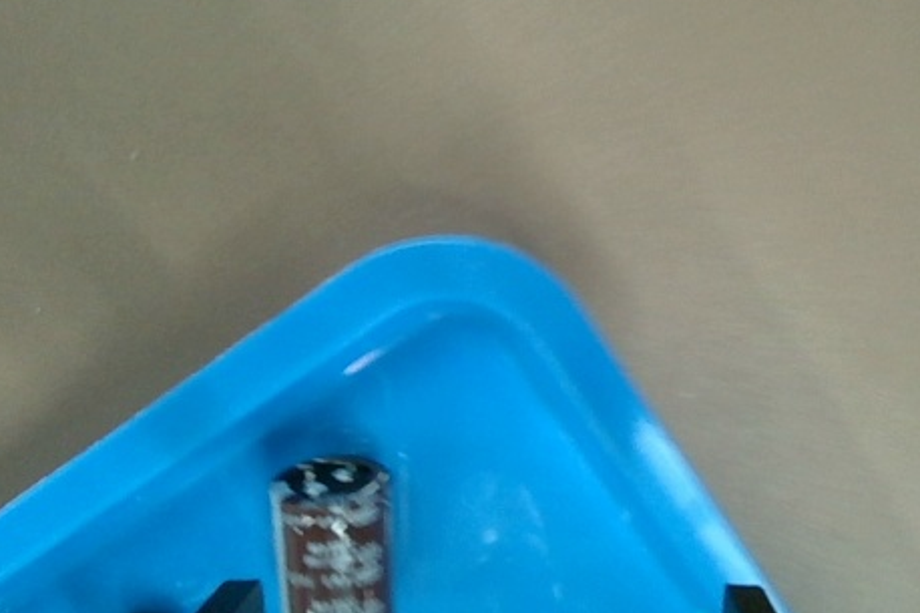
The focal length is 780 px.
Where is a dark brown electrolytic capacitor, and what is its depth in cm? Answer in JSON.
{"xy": [336, 559], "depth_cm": 19.3}
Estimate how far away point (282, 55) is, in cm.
19.1
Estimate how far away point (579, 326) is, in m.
0.178
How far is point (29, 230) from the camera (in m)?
0.199
